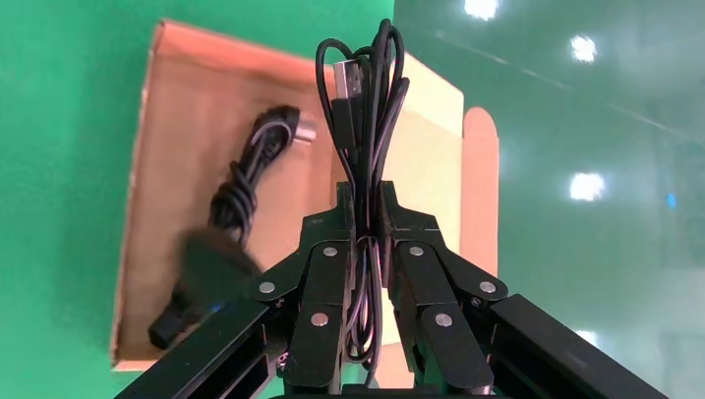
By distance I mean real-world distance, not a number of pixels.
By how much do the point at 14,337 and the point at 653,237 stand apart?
1406 millimetres

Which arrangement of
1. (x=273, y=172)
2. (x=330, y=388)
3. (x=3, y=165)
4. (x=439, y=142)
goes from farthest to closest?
(x=439, y=142)
(x=273, y=172)
(x=3, y=165)
(x=330, y=388)

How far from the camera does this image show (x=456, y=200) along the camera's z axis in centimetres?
47.4

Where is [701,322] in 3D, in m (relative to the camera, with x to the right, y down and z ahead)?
(0.998, 0.353, 1.247)

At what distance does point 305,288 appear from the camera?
3.89 inches

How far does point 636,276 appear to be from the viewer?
1.138m

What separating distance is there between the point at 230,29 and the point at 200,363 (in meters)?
0.339

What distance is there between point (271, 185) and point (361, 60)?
233mm

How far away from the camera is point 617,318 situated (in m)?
1.071

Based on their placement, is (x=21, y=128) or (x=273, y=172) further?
(x=273, y=172)

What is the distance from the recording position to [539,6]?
1.298m

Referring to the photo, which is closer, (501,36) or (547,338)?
(547,338)

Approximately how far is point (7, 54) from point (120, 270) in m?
0.164

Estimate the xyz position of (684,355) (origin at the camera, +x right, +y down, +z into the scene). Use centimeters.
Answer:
(89.8, 42.2, 117.9)

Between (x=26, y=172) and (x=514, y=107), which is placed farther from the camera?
(x=514, y=107)

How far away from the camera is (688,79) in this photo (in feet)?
5.416

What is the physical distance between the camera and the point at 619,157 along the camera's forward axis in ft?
4.113

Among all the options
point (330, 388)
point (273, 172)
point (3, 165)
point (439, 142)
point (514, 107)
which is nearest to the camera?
point (330, 388)

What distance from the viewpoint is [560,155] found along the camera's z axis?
1.117m

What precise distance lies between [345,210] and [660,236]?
1.386 m

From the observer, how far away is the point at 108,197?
1.003ft

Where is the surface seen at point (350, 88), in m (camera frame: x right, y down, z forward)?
(-0.001, -0.038, 0.147)

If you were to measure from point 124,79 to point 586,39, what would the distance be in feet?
4.905
